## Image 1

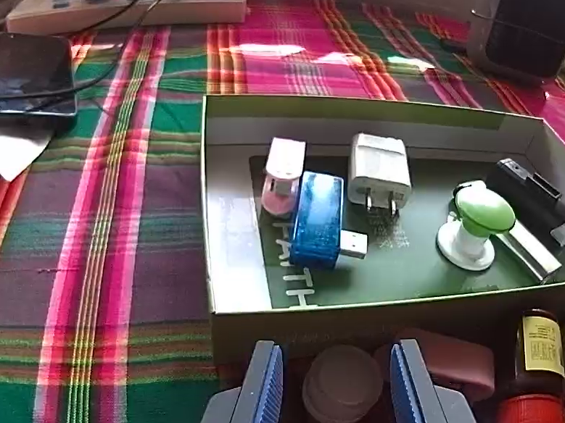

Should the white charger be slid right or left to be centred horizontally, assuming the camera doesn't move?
left
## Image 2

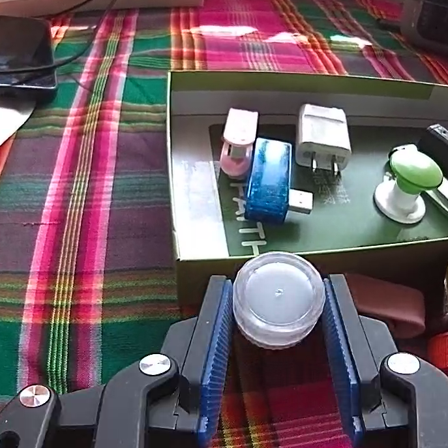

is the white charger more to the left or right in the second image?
right
